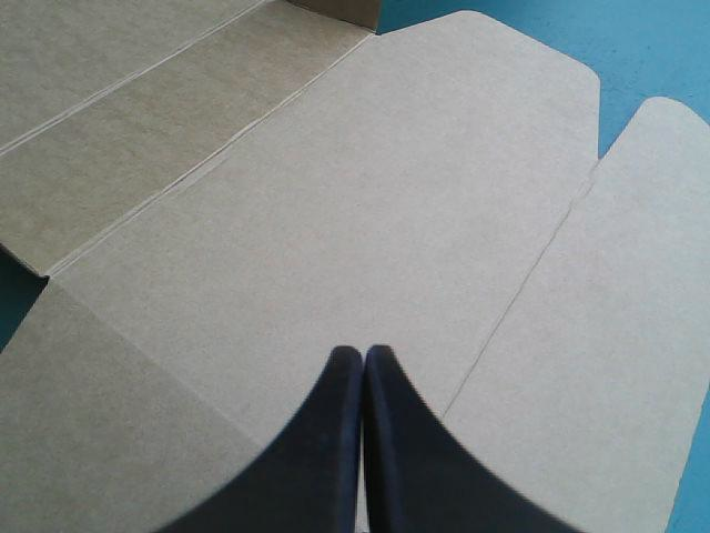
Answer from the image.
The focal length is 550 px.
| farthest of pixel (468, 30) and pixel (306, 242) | pixel (468, 30) |
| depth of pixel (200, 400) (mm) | 241 |
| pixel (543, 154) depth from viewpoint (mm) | 363 |
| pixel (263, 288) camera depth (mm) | 279 |
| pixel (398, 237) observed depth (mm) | 308 |
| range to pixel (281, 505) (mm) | 64 |
